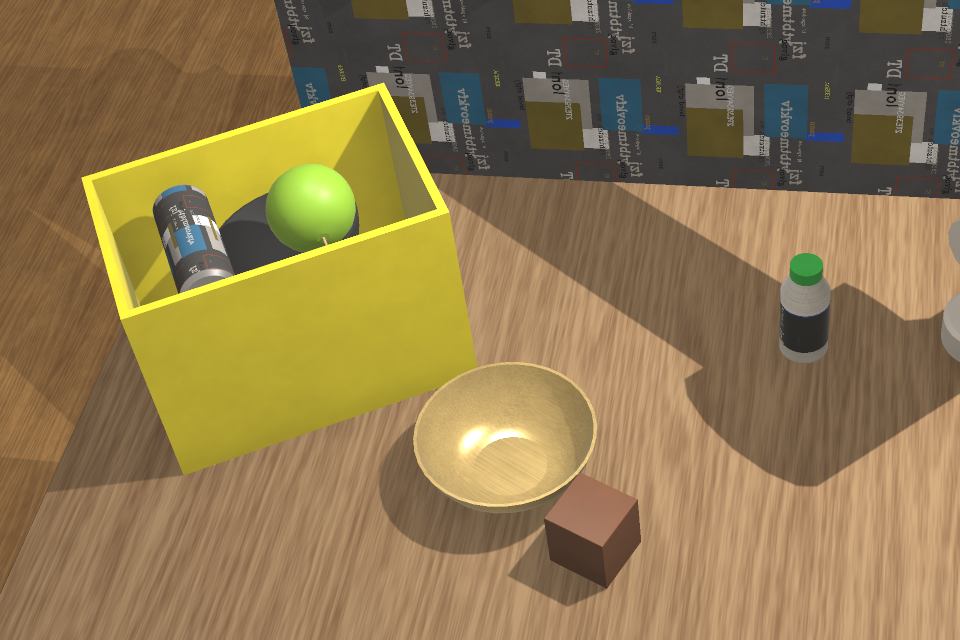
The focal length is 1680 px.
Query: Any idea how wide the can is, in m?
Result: 0.05 m
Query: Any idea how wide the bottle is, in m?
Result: 0.04 m
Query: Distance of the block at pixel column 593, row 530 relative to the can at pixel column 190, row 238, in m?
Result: 0.45 m
